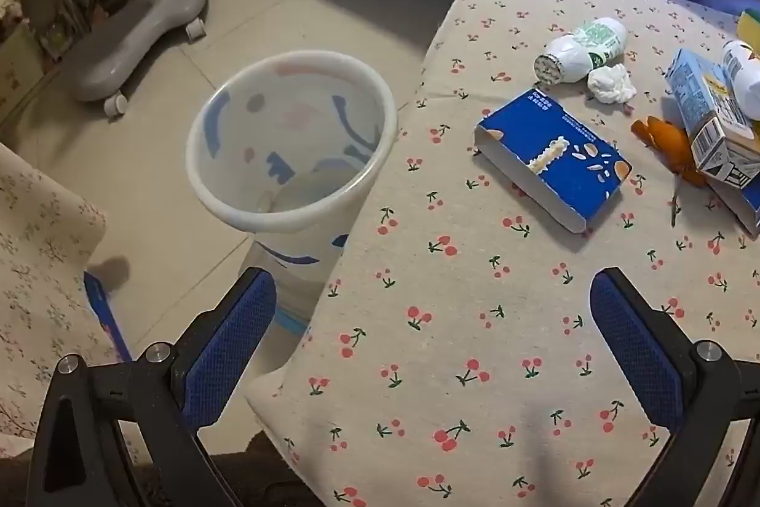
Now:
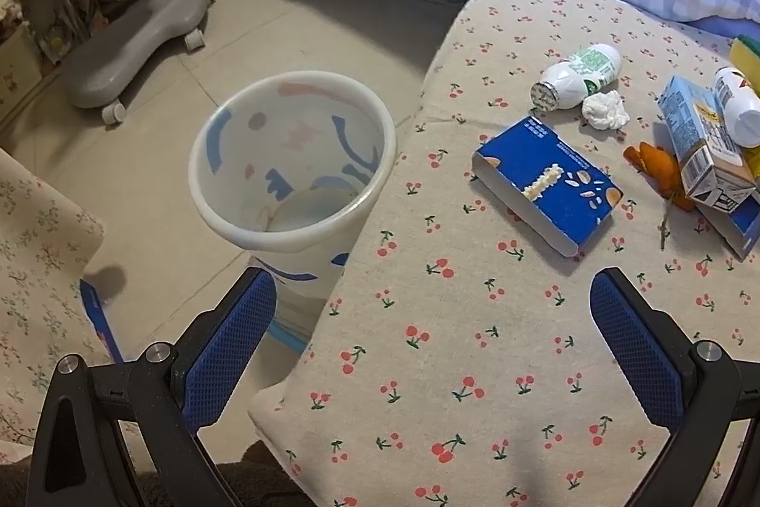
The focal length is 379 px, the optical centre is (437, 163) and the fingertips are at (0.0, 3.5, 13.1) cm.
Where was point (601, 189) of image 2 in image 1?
[609, 162]
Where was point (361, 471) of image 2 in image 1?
[362, 460]
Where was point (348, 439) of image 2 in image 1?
[347, 426]
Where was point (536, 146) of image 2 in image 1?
[541, 119]
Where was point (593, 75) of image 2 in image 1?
[598, 48]
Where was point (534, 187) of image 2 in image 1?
[539, 160]
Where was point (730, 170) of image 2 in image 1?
[741, 143]
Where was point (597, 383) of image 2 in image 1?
[607, 365]
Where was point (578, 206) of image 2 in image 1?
[586, 179]
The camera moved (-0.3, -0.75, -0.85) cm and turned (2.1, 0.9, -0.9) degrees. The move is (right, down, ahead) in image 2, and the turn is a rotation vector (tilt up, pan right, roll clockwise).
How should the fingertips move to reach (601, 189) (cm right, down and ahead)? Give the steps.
In image 1: (609, 162)
Lens distortion: too large to triangulate
Depth ≈ 23.0 cm
Right of the camera ≈ 10.7 cm
Down from the camera ≈ 1.7 cm
Offset = (right, down, depth) − fingertips = (10.7, 1.7, 23.0) − (0.0, 3.5, 13.1) = (10.7, -1.8, 9.9) cm
Is that point where the fingertips would close? no
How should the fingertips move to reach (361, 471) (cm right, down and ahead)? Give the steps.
In image 1: (362, 460)
Lens distortion: significant, but it mostly cancels in the depth
With the camera's turn undone = (362, 460) rotated by (-2.1, -0.9, 0.9) degrees = (348, 483)
Disparity in x = 348 − 361 = -13 px
Pixels from centre = 348 − 437 = -89 px
Depth = (focal length × move right − pixels from centre × move ahead) / disparity = (379 × (-0.3) − (-89) × (-0.85)) / (-13) = (-113.7 − 75.65) / (-13) = -189.35 / (-13) = 14.6 cm
Right of the camera ≈ -3.9 cm
Down from the camera ≈ 16.0 cm
Offset = (right, down, depth) − fingertips = (-3.9, 16.0, 14.6) − (0.0, 3.5, 13.1) = (-3.9, 12.5, 1.5) cm
Is that point where the fingertips would close? no
